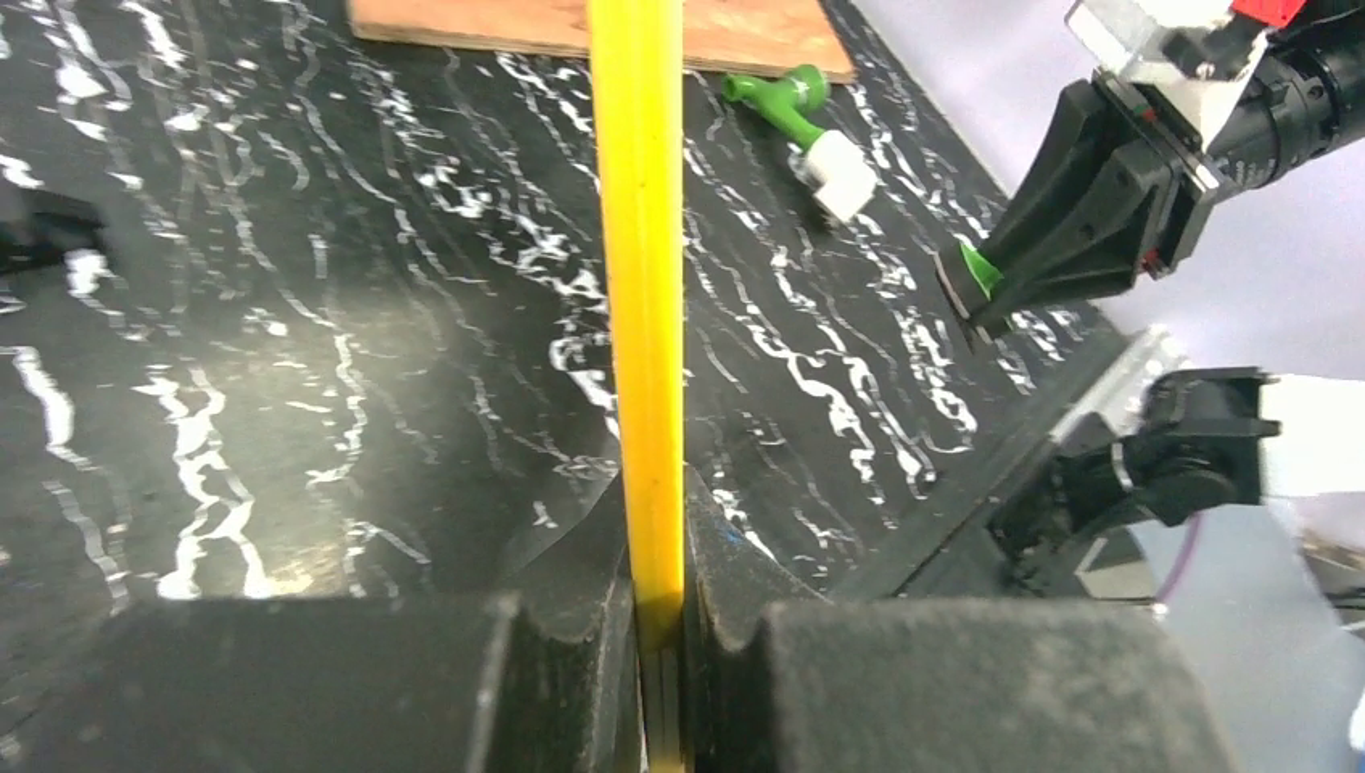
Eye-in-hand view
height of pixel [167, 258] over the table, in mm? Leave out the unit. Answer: 0
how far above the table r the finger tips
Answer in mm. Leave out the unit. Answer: 222
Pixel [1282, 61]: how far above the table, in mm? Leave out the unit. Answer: 277
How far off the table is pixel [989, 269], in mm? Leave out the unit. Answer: 149
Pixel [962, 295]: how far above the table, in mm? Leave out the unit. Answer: 140
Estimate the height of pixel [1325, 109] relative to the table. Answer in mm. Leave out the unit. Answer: 278
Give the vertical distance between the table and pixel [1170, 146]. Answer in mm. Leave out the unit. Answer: 247
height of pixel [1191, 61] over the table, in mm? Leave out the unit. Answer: 278
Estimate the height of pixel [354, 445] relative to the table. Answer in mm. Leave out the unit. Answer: 0
